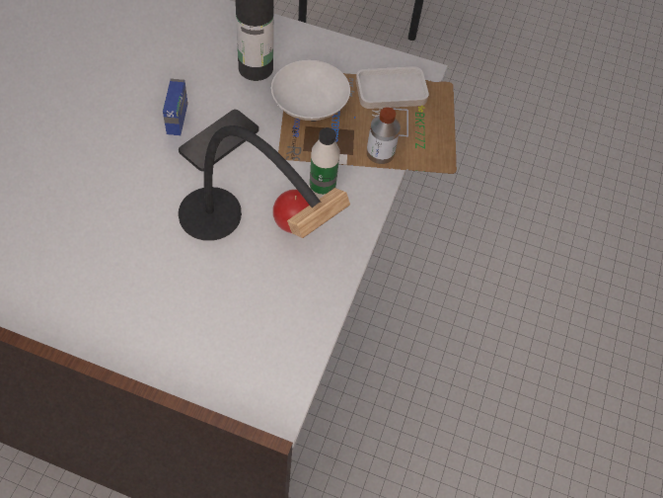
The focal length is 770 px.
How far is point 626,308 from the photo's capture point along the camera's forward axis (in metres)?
2.147

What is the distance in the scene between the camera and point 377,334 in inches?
80.79

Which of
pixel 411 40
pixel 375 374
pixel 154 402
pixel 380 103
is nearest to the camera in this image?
pixel 154 402

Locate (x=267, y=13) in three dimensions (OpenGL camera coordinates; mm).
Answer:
(-125, 462, -1517)

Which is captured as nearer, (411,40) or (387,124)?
(387,124)

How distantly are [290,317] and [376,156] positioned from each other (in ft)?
1.270

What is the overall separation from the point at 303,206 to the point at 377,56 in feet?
1.627

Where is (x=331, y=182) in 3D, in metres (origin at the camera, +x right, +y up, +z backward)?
(-0.001, 0.126, -1.462)

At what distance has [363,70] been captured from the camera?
166.5 cm

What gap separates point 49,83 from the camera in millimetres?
1614

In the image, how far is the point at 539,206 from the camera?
7.600ft

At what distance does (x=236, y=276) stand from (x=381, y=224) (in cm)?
29.5

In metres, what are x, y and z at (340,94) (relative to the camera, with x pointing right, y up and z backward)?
(0.020, 0.323, -1.622)

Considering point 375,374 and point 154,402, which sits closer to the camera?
point 154,402

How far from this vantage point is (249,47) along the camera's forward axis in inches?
62.16

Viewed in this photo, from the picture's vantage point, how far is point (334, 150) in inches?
55.16

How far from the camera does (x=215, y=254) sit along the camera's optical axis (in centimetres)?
141.7

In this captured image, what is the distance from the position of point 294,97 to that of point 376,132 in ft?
0.779

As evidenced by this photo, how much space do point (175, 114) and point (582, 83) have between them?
63.22 inches

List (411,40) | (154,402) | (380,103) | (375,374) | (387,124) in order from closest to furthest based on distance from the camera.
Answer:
(154,402), (387,124), (380,103), (375,374), (411,40)

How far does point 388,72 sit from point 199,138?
1.438 ft

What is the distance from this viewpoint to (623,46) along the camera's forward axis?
2.710 metres

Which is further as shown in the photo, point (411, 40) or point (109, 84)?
point (411, 40)
